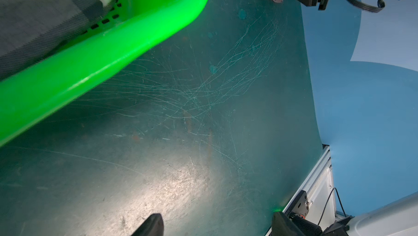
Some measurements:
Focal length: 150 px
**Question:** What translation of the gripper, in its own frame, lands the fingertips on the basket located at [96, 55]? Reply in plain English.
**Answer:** Move the gripper 2.5 inches to the left, 3.1 inches up and 0.9 inches forward.

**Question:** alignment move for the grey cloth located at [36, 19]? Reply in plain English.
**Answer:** Move 5.1 inches to the left and 3.8 inches up to align with the grey cloth located at [36, 19].

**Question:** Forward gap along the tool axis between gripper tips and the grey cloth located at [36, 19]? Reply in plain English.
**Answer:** About 2.6 inches along the axis.

